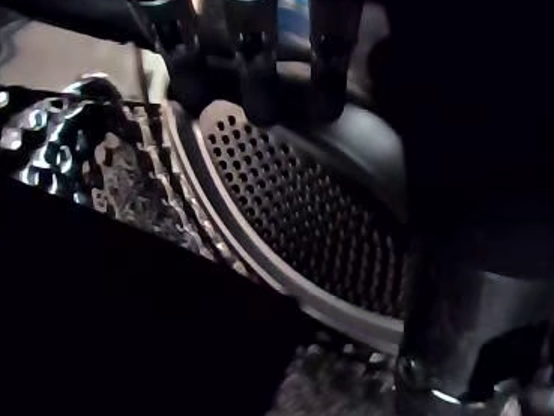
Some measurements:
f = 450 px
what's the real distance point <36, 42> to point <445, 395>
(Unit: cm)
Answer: 15.8 centimetres
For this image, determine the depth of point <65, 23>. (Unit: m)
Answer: 0.119 metres
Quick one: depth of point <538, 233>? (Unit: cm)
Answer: 6.0 centimetres
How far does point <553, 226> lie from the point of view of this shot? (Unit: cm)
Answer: 5.9 centimetres
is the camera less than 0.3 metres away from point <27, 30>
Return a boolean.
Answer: true
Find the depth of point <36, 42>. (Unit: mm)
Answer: 154 millimetres
